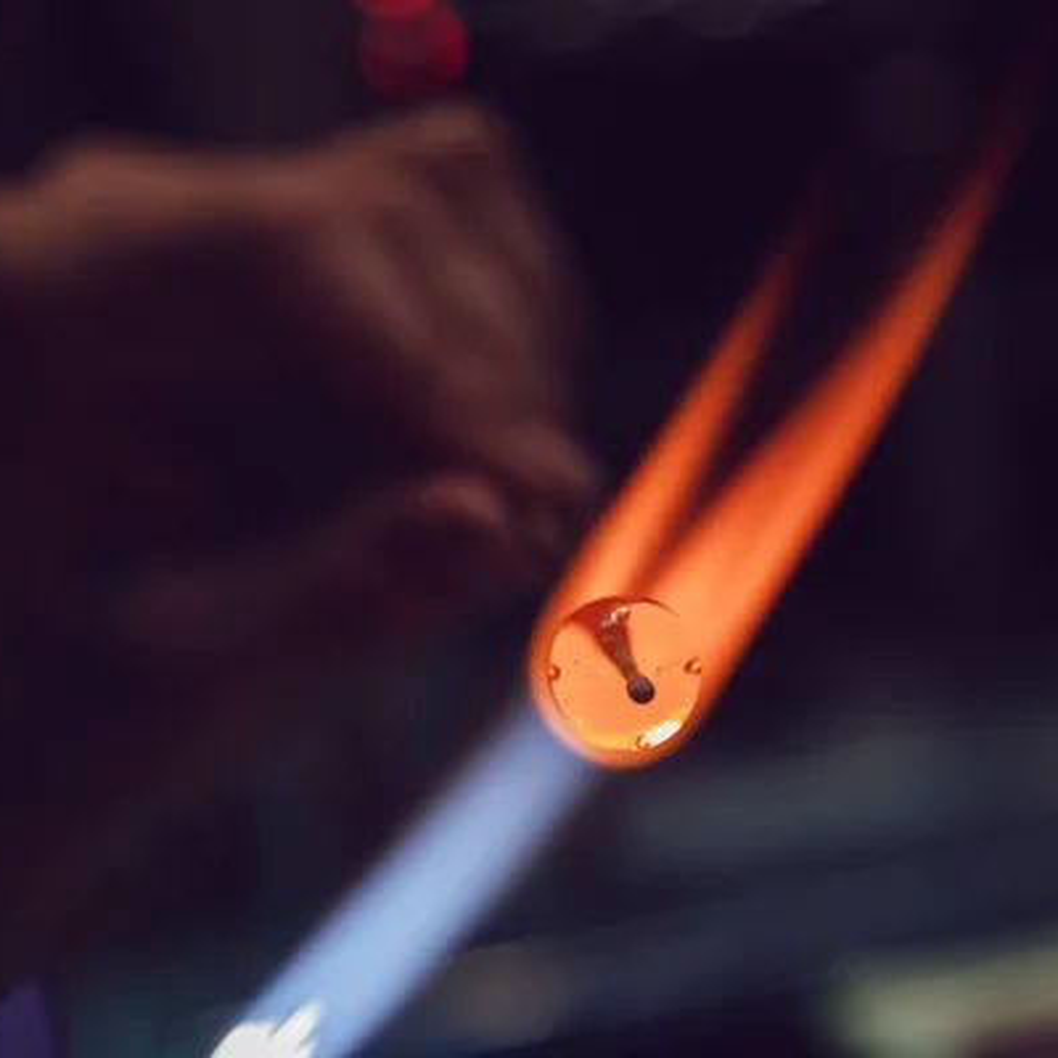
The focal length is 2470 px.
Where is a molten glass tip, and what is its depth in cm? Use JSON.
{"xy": [622, 675], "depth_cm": 30.7}
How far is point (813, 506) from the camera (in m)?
0.344
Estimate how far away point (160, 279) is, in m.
0.348
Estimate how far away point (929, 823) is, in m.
0.384
